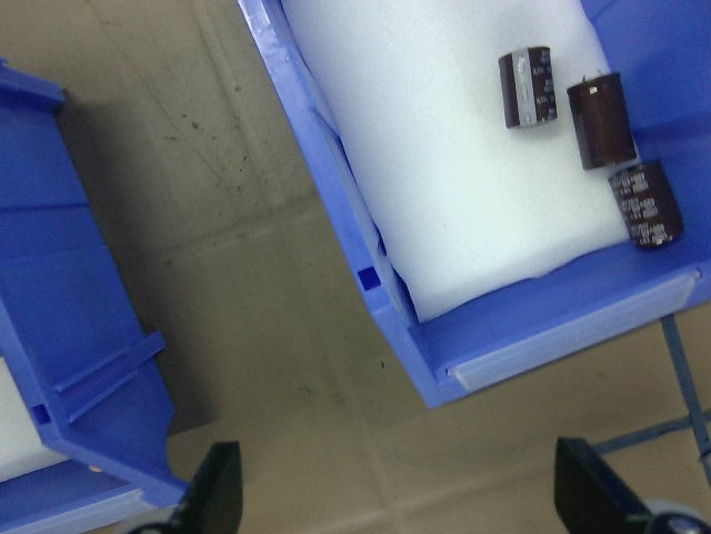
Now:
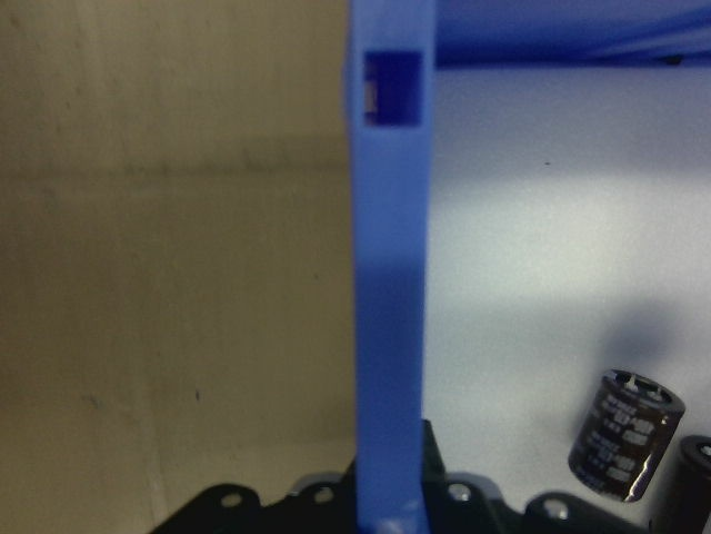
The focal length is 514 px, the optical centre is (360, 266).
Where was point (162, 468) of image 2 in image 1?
[390, 488]
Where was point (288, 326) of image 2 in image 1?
hidden
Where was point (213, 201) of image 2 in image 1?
hidden
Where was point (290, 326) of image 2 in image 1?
hidden
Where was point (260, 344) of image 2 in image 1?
hidden
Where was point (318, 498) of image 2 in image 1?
on the gripper
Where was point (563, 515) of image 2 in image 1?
on the gripper
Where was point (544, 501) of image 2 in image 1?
on the gripper
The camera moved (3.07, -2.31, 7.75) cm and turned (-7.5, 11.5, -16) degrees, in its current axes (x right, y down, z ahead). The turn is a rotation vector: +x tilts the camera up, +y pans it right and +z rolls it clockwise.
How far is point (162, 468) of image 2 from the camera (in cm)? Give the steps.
In image 1: (390, 488)
Lens distortion: small
Corrected for the turn = (390, 488) rotated by (7.5, -11.5, 16) degrees = (237, 402)
Disparity in x = 237 - 162 = 75 px
Pixels from centre = 237 - 360 = -123 px
Depth = (focal length · move right - pixels from centre · move ahead) / disparity = (514 · 3.07 - (-123) · 7.75) / 75 = (1577.98 - (-953.25)) / 75 = 2531.23 / 75 = 33.7 cm
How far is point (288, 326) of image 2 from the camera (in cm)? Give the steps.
In image 1: hidden, so can't triangulate
Depth ≈ 31.1 cm
